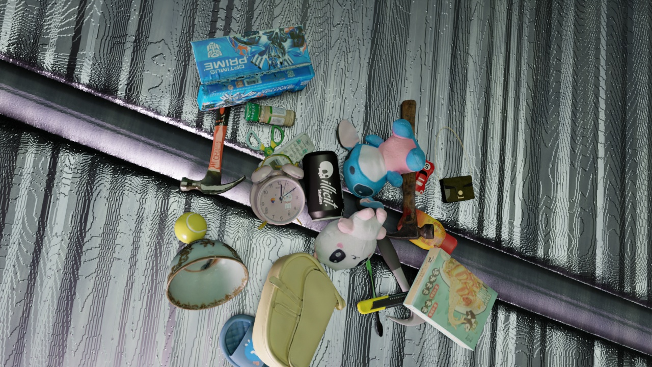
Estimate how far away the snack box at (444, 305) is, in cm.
102.1
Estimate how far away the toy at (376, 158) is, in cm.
101.6
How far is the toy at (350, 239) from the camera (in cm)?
97.9
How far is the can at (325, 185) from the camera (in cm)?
101.6
